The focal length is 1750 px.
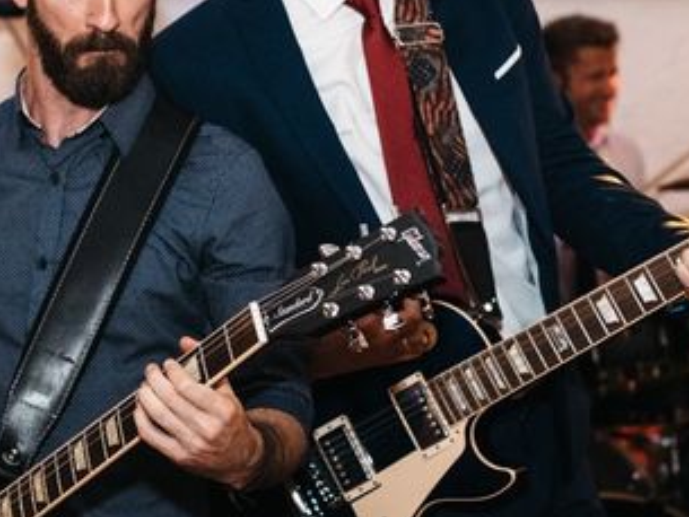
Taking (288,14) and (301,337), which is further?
(288,14)

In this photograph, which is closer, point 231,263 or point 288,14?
point 231,263

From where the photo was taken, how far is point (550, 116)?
2.76 metres

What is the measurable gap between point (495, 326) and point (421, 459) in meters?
0.22

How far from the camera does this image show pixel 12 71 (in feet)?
16.5

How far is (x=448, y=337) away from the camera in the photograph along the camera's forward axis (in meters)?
2.52

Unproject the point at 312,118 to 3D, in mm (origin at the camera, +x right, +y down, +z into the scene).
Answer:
(-46, -204, 2547)

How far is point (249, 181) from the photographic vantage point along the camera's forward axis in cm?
225

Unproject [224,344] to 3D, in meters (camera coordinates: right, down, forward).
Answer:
(-0.14, 0.10, 1.99)

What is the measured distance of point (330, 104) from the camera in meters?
2.62

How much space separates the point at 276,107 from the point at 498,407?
1.78 feet

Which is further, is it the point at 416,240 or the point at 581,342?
the point at 581,342

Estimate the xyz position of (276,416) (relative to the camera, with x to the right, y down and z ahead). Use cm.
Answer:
(-8, 19, 211)

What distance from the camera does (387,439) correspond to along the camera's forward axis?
8.26 ft

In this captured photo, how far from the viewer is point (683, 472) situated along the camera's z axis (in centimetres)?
430

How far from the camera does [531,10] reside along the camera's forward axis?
2781 mm

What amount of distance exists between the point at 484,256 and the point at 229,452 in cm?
74

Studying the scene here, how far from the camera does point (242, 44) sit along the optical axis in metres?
2.61

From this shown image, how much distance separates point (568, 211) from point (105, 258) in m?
0.83

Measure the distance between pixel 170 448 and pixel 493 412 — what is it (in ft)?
2.42

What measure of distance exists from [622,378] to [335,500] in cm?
189
